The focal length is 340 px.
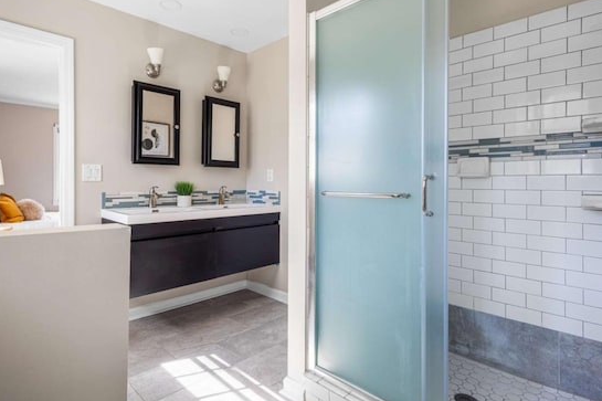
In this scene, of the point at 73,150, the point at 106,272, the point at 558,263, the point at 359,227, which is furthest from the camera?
the point at 73,150

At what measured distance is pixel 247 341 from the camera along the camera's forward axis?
7.65 feet

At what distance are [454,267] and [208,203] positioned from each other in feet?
6.75

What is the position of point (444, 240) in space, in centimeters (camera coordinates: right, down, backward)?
(54, 15, -132)

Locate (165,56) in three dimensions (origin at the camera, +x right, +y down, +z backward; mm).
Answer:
(-1136, -1200, -2721)

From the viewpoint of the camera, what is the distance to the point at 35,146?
5578 mm

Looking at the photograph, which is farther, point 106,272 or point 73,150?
point 73,150

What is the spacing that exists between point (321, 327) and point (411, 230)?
69 cm

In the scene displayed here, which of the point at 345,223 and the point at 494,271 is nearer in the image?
the point at 345,223

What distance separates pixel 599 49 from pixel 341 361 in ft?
6.38

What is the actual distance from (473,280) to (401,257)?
100cm

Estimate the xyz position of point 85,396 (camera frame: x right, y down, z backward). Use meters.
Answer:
(-0.64, 0.58, -1.00)

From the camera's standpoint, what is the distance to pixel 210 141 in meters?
2.99

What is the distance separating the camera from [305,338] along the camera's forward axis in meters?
1.75

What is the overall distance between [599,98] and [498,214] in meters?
0.73

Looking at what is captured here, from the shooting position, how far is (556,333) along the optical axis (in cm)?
188

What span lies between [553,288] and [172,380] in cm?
209

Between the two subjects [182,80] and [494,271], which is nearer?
[494,271]

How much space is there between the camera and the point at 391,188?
4.77 feet

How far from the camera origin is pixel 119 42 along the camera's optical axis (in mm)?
2466

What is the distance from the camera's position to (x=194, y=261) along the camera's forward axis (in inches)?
96.0

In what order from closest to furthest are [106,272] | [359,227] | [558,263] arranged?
[106,272], [359,227], [558,263]

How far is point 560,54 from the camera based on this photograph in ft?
5.93
